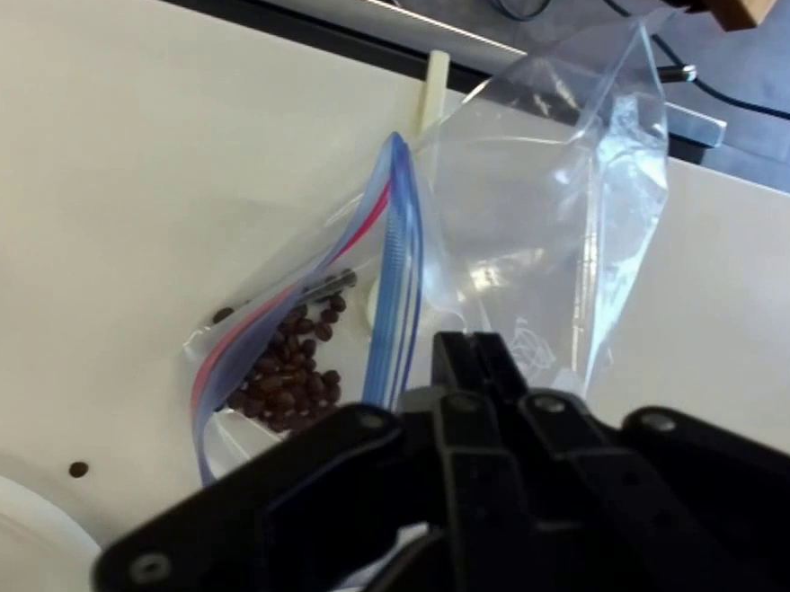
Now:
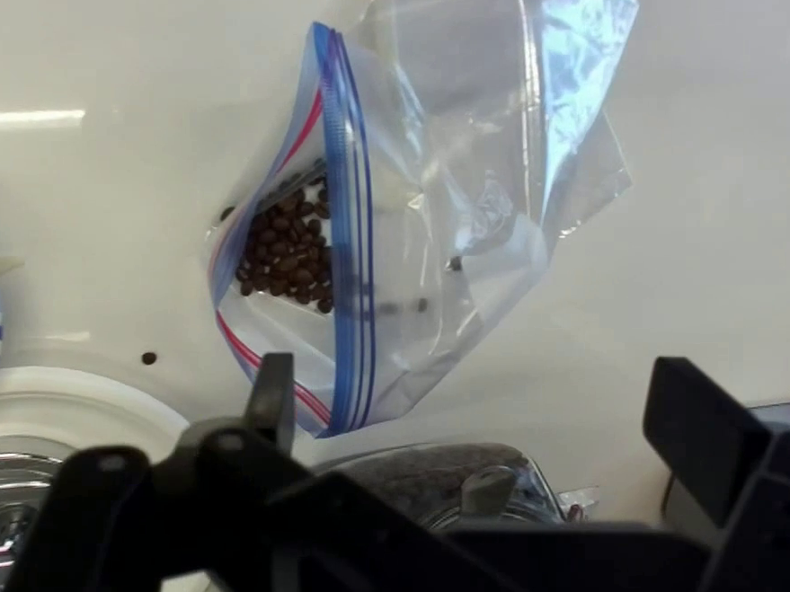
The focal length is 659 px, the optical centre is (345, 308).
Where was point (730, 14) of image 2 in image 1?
[705, 230]
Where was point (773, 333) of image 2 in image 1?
hidden
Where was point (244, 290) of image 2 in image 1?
[215, 406]
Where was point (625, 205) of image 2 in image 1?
[600, 387]
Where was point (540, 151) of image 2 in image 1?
[591, 309]
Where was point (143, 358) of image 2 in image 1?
[71, 469]
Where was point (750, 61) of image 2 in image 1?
[716, 275]
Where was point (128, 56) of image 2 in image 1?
[160, 124]
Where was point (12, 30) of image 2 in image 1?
[41, 64]
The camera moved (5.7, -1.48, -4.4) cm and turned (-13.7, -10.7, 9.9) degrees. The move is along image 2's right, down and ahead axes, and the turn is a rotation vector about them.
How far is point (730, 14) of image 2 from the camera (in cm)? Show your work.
In image 1: (705, 230)
Lens distortion: small
Corrected for the turn = (705, 230) rotated by (13.7, 10.7, -9.9) degrees = (884, -50)
Disparity in x = 884 - 730 = 154 px
Pixels from centre = 884 - 345 = 539 px
Depth = (focal length * move right - pixels from centre * move ahead) / disparity = (659 * 5.7 - 539 * (-4.4)) / 154 = (3756.3 - (-2371.6)) / 154 = 6127.9 / 154 = 39.8 cm
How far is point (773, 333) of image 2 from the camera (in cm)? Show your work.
In image 1: hidden, so can't triangulate
Depth by eye ≈ 52.4 cm
